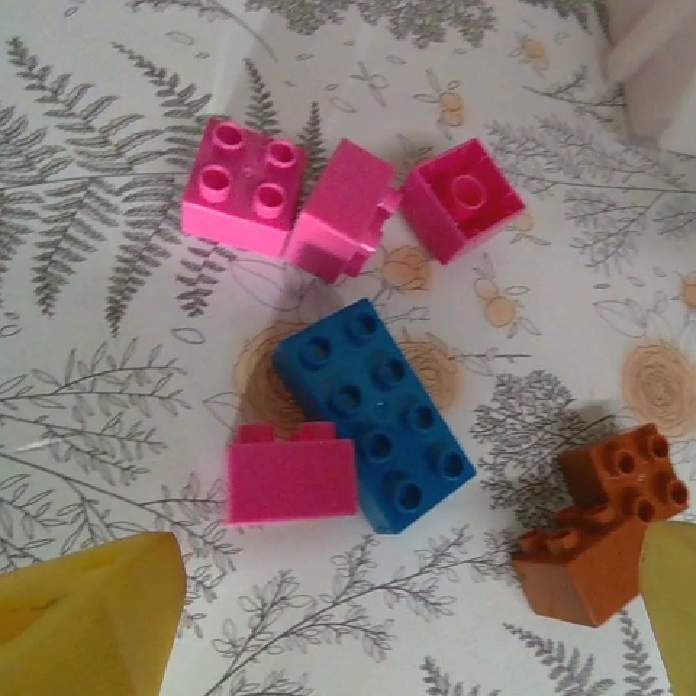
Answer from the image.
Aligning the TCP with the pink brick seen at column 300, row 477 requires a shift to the left.
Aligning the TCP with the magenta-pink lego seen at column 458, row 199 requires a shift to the right.
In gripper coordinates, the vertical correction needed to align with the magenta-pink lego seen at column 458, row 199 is 3.2 centimetres up.
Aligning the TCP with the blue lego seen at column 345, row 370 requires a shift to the left.
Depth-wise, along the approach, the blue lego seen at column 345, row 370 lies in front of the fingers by 7.5 centimetres.
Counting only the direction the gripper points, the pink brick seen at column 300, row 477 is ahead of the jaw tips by 4.2 centimetres.
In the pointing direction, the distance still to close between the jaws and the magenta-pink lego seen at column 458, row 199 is 13.5 centimetres.
